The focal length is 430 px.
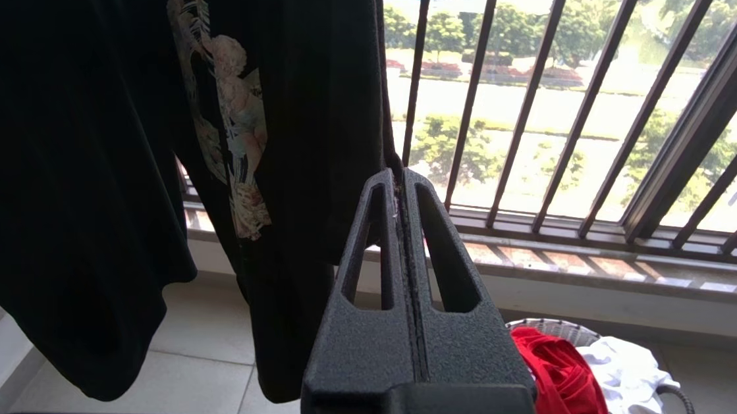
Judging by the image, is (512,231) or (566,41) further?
(512,231)

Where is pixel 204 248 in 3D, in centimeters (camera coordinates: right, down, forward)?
(-47.8, 12.0, 123.8)

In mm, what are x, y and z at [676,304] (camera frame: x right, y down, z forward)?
(832, 263, 1172)

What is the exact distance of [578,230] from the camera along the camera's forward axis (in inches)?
46.29

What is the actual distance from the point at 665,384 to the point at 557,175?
0.50m

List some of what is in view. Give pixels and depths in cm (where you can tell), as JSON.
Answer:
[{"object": "laundry basket", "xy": [556, 328], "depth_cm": 96.2}, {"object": "hanging black shirt", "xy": [102, 155]}]

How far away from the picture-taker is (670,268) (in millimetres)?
1159

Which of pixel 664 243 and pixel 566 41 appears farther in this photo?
pixel 664 243

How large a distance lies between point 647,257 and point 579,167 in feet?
1.09

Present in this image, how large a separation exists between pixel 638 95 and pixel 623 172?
8.72 inches

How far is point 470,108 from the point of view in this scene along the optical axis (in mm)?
987

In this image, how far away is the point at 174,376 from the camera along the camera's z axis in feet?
3.90

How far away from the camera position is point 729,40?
0.85 meters

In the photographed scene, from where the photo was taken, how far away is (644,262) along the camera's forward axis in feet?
3.84

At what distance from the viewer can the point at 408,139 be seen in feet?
3.47

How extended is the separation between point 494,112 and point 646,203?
48.3 cm

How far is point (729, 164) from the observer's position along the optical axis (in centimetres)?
101.9
